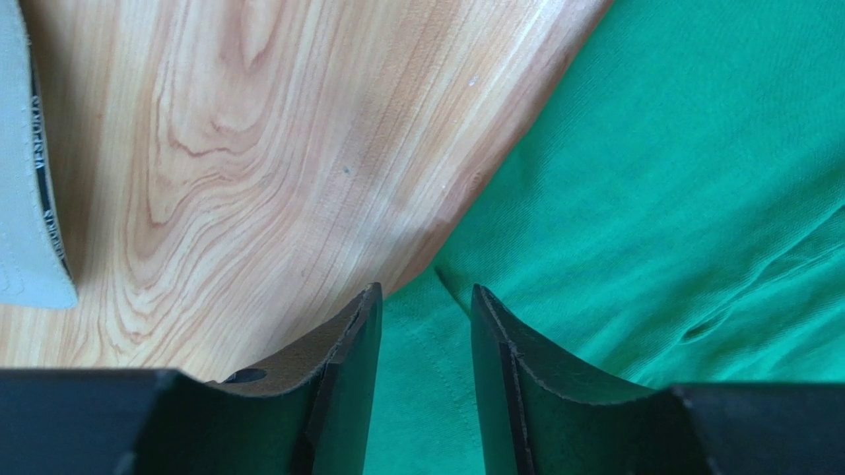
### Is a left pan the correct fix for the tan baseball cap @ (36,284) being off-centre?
yes

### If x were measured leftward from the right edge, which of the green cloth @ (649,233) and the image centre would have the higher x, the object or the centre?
the centre

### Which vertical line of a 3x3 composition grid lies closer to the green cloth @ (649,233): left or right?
right

